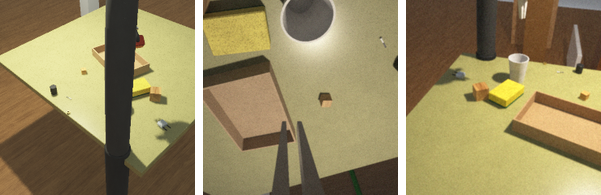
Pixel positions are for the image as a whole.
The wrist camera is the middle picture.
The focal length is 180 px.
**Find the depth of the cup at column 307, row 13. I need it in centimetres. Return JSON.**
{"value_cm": 29.8}

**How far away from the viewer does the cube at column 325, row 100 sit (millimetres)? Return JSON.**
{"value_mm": 441}

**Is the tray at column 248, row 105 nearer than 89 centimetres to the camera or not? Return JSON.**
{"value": true}

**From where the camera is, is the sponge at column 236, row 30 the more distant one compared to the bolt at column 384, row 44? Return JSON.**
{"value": false}

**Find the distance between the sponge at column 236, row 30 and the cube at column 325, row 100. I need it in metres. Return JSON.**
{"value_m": 0.259}

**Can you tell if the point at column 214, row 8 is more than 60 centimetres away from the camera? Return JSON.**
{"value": false}

